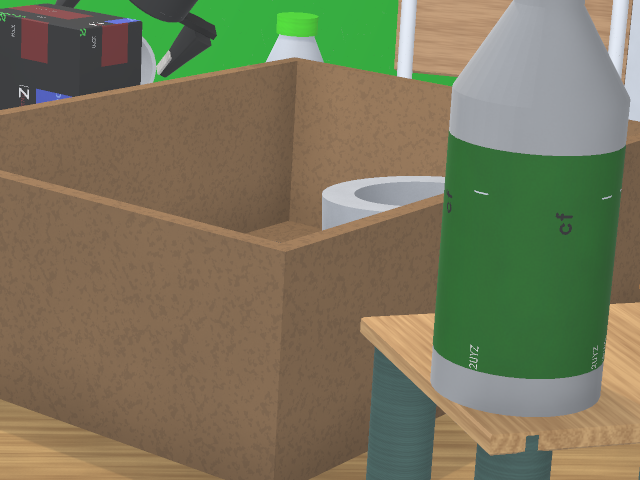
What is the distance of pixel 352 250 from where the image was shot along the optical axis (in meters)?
0.88

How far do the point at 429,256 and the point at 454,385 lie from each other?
0.25 metres

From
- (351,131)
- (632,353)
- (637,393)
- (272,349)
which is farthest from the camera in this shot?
(351,131)

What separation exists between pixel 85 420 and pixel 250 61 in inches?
154.26

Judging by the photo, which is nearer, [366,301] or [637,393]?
[637,393]

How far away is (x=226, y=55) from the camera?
4.77m

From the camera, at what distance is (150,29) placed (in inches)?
182.29

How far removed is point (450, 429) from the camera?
0.96 metres

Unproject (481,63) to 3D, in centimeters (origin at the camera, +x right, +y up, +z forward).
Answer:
(5.9, 6.4, 66.9)

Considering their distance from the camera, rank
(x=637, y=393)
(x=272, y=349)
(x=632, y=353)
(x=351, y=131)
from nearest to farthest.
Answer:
(x=637, y=393)
(x=632, y=353)
(x=272, y=349)
(x=351, y=131)

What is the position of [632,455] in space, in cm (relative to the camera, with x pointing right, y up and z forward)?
(15.9, -11.0, 94.0)

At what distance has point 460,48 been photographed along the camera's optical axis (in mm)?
3355

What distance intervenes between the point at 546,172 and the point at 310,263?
215mm

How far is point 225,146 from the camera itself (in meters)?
1.25

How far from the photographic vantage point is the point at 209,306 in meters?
0.87

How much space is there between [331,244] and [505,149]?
21.5 cm

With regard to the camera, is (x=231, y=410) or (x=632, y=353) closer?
(x=632, y=353)

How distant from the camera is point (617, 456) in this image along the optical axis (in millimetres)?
938

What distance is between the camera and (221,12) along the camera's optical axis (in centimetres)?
472.6

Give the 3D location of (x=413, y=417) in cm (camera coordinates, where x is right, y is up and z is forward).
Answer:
(3.9, -7.5, 77.7)

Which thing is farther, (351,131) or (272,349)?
(351,131)

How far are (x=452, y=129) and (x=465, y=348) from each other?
3.20 inches

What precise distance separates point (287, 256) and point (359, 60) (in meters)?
4.19
